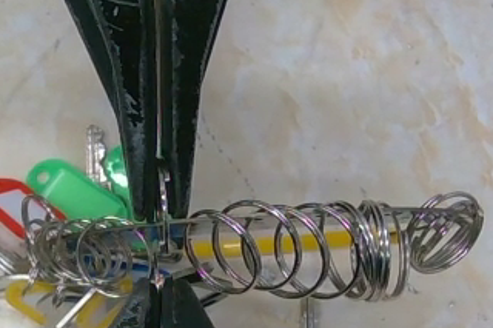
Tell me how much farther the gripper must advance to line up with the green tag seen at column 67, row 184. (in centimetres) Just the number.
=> 9.5
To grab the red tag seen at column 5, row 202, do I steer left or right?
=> left
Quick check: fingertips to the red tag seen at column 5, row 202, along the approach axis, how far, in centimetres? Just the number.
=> 8.6
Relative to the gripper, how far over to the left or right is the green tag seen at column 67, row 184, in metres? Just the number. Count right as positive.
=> -0.045
